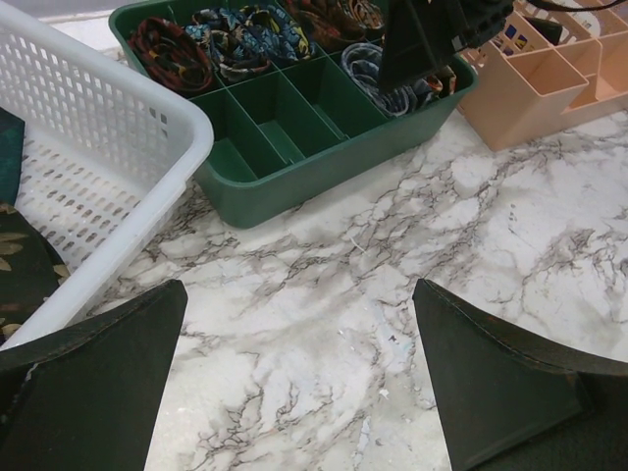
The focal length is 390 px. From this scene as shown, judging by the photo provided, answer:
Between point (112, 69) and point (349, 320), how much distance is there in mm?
279

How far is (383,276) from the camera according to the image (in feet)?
1.203

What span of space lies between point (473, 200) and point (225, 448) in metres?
0.349

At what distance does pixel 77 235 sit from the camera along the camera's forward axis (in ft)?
1.068

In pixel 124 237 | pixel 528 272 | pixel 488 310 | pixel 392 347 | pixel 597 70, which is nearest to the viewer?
pixel 124 237

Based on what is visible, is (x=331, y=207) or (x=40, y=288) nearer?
(x=40, y=288)

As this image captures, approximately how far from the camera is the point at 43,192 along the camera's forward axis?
1.116 feet

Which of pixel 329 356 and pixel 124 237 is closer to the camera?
pixel 124 237

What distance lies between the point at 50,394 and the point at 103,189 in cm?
32.3

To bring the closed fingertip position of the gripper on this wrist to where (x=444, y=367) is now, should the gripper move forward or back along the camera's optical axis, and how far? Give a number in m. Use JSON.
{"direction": "back", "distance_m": 0.033}

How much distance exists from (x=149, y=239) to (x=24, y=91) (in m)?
0.178

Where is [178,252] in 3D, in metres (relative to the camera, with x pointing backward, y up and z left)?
(-0.342, -0.011, 0.124)

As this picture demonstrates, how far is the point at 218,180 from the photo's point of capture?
290mm

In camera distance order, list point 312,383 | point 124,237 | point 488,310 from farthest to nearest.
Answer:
point 488,310
point 312,383
point 124,237

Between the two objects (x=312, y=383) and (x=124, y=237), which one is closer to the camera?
(x=124, y=237)

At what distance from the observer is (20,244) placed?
0.828 feet

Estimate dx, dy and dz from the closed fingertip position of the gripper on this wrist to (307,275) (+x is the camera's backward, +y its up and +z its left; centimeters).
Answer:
(-20.4, -1.3, 0.2)

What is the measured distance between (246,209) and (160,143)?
0.287ft

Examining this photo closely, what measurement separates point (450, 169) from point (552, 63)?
6.90 inches

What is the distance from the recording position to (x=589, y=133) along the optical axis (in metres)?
0.530

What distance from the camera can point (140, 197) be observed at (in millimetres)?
355

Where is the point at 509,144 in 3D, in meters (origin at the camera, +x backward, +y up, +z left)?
(-0.480, 0.120, -0.242)

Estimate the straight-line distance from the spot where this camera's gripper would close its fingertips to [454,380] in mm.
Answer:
65

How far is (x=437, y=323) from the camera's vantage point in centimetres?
12.3

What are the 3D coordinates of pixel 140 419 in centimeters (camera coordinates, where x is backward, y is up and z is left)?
(-11.2, -5.2, 5.2)

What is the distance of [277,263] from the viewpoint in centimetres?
35.4

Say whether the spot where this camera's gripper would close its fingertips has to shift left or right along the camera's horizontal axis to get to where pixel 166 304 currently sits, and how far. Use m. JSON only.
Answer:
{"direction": "left", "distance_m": 0.045}
